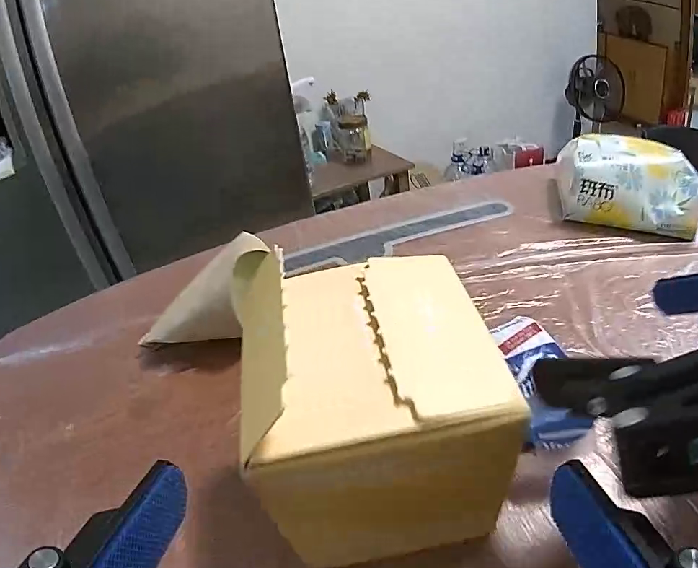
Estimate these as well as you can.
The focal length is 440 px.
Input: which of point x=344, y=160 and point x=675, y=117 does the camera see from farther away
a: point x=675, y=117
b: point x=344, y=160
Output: a: point x=675, y=117
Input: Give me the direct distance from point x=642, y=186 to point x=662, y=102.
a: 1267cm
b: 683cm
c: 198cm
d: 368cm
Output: d: 368cm
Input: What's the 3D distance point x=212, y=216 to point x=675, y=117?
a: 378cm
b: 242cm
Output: a: 378cm
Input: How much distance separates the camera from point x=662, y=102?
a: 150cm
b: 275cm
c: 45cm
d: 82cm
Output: b: 275cm
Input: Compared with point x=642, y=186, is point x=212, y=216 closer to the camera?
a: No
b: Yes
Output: a: No
